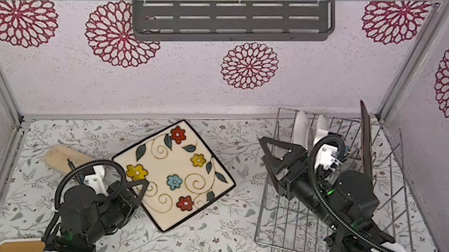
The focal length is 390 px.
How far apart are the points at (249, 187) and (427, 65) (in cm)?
60.1
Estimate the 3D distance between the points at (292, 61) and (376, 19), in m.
0.237
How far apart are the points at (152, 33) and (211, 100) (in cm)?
30.6
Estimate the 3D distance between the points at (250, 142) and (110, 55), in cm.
48.4
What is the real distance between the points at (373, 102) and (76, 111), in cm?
95.5
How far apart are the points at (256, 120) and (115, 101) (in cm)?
45.1
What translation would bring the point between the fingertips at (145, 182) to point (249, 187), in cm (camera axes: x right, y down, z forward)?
26.8, 2.8, 21.0
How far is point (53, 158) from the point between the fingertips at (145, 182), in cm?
35.6
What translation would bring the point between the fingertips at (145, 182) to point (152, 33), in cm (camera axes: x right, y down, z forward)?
0.2, -39.0, 18.2
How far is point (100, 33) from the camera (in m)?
1.053
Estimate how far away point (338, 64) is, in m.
1.143
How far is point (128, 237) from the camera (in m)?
0.977
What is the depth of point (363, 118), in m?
0.949
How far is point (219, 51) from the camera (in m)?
1.104
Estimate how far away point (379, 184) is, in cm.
107.6
